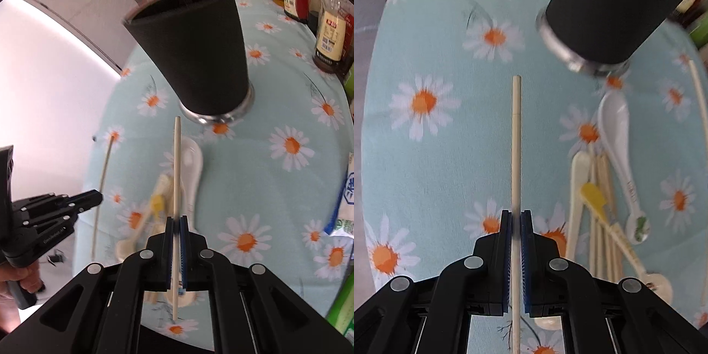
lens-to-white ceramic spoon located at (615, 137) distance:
8.2 in
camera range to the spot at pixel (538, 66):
8.3 in
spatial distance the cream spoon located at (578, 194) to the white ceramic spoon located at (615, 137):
2.6 in
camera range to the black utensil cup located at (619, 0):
5.3 in
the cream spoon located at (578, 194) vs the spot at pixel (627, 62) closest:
The cream spoon located at (578, 194)
